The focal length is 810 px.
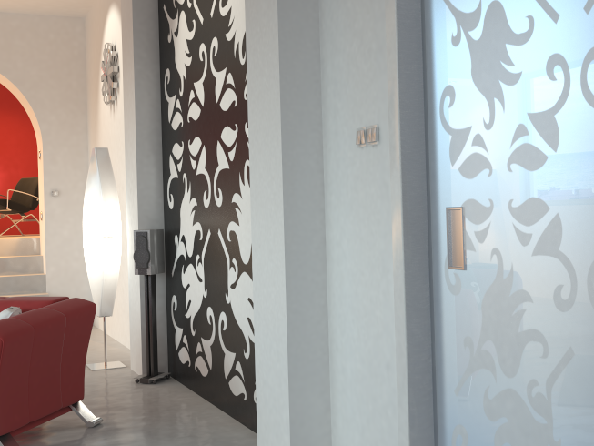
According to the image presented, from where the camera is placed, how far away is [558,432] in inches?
94.6

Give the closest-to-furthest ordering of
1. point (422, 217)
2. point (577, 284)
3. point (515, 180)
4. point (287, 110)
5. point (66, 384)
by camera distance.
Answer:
point (577, 284) < point (515, 180) < point (422, 217) < point (287, 110) < point (66, 384)

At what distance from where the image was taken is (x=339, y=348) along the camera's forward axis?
3491mm

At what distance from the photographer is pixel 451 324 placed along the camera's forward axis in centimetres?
288

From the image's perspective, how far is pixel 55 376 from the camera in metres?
4.49

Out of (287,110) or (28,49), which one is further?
(28,49)

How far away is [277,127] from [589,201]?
62.9 inches

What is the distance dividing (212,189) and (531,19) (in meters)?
2.90

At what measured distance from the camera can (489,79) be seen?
2636 millimetres

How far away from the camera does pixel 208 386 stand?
5223 millimetres

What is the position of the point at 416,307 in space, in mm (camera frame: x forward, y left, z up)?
(2975, -437, -308)

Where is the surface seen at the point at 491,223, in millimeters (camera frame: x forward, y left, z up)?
(2655, -638, -1)

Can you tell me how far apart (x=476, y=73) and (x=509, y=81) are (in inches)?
7.1

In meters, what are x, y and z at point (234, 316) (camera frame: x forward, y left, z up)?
(4.73, 0.37, -0.55)

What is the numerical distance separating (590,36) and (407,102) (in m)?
0.84

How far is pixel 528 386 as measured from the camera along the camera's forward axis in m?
2.52

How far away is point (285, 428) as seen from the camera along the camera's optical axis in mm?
3558

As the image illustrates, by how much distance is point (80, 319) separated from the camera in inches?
184

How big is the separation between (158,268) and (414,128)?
3.35 m

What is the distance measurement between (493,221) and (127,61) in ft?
14.0

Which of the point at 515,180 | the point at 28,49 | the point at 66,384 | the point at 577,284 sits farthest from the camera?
the point at 28,49

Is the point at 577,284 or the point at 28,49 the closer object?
the point at 577,284

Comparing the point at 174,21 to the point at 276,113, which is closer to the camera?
the point at 276,113
